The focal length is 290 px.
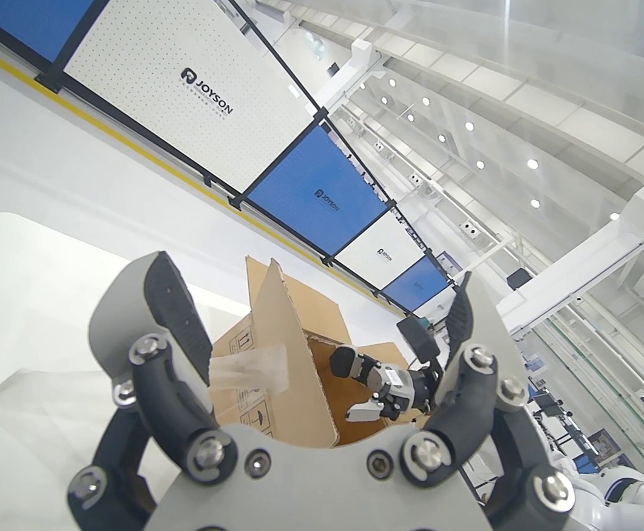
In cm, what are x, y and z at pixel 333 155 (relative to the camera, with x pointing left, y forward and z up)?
(-11.2, 273.0, 104.5)

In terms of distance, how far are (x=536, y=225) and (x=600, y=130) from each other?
2.465 meters

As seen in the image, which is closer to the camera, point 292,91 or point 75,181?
point 75,181

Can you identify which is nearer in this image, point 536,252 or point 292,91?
point 292,91

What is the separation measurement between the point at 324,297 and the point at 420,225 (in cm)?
658.2

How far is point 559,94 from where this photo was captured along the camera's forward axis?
15.213 feet

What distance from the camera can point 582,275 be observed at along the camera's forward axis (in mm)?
4831

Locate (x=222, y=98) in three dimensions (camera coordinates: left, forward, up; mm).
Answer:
(730, 2057, 1229)

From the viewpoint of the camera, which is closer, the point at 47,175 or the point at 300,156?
the point at 47,175

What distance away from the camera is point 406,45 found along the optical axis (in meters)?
6.010

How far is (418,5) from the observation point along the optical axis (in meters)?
5.208

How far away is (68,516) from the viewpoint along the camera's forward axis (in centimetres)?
26.4

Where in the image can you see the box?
(246,418)

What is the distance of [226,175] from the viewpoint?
2479 mm

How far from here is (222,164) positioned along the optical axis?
7.882 ft

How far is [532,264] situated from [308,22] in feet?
25.450

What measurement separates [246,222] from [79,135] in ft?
4.366

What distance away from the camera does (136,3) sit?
5.033 feet
